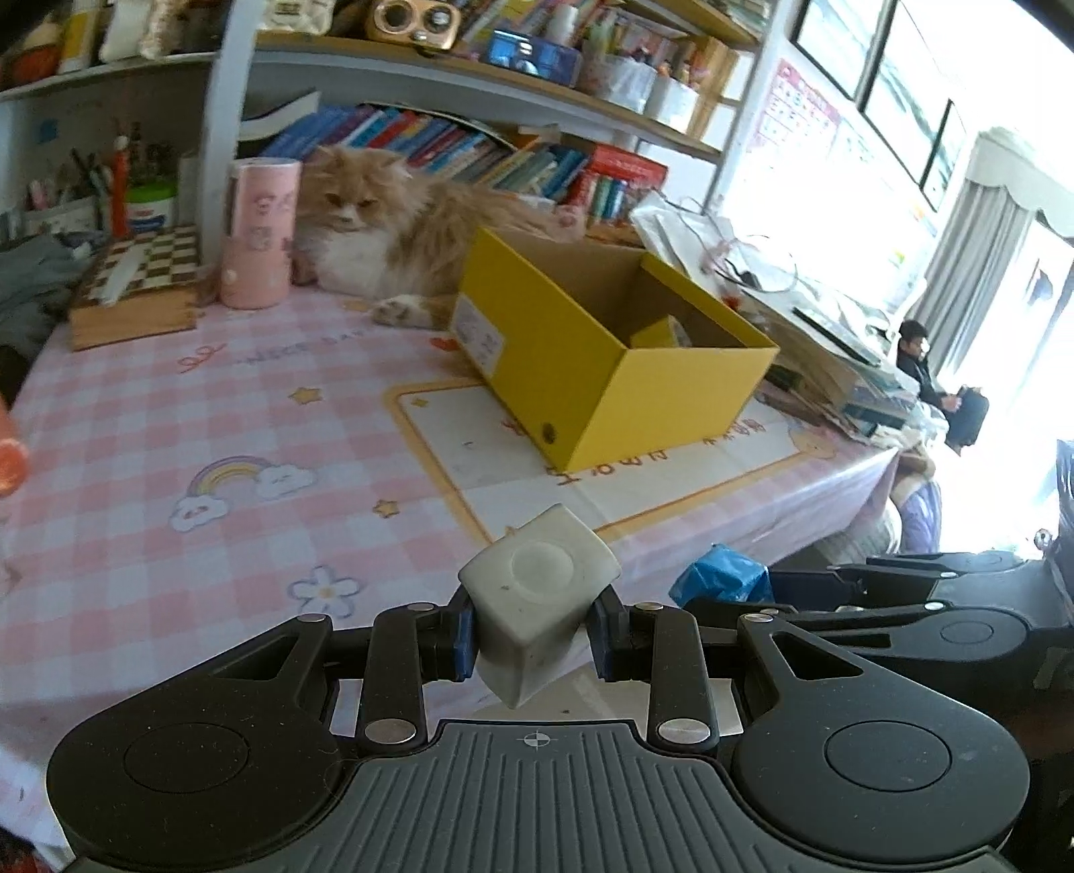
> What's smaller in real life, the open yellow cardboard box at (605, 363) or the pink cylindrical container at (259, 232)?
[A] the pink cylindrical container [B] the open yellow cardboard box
A
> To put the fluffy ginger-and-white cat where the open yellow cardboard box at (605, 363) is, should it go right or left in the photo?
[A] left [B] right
B
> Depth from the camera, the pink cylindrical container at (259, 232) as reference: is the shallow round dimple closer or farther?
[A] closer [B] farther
A
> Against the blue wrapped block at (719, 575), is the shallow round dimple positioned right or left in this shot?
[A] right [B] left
B
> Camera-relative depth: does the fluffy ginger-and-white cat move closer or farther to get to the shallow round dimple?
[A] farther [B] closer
B
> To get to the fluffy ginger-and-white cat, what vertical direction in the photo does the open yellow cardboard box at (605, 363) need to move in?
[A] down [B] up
B
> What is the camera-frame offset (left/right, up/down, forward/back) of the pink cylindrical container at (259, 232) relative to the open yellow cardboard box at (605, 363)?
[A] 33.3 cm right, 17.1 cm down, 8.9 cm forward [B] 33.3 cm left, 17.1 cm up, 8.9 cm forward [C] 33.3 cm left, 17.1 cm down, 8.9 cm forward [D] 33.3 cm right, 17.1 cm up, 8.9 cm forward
B
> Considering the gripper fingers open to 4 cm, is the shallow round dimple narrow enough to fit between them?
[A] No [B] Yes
B
